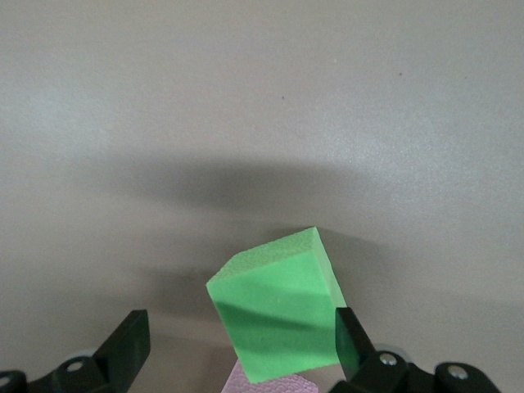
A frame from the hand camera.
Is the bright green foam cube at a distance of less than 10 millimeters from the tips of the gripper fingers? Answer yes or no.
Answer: no
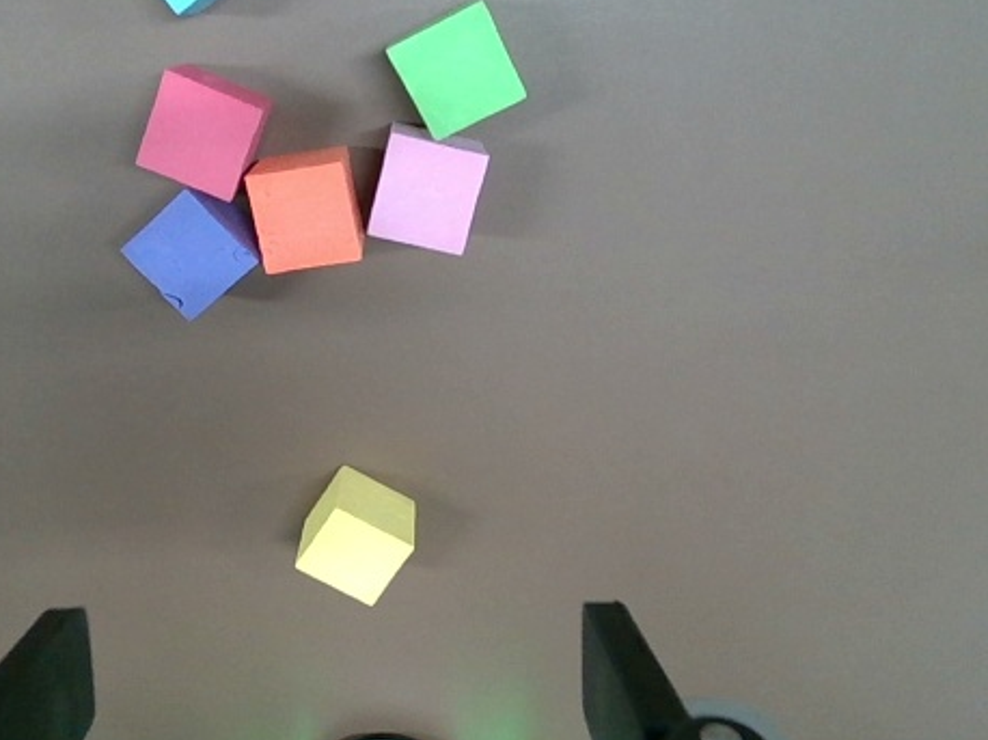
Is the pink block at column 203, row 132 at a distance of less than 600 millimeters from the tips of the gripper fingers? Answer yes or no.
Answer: yes
